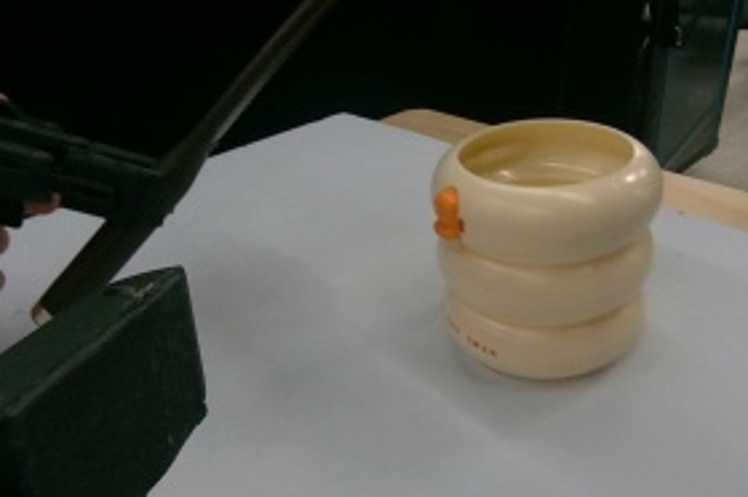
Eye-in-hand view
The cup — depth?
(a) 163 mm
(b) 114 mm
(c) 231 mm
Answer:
c
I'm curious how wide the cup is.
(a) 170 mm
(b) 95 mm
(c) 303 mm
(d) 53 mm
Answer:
b
